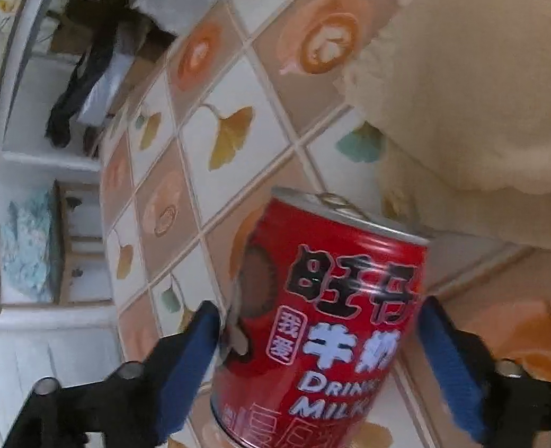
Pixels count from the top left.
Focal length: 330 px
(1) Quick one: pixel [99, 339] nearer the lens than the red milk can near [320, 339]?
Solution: no
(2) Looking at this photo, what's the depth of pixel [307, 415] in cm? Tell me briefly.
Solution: Depth: 8.3 cm.
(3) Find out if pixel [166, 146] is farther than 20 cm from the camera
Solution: yes
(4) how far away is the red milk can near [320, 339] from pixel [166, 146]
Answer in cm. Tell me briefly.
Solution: ~24.3 cm
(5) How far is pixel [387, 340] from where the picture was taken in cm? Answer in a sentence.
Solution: I'd estimate 8.2 cm.
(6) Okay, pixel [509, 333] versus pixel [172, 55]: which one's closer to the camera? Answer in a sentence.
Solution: The nearer one is pixel [509, 333].
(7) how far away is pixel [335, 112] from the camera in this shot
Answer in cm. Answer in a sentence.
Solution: The camera is 15.5 cm from pixel [335, 112].
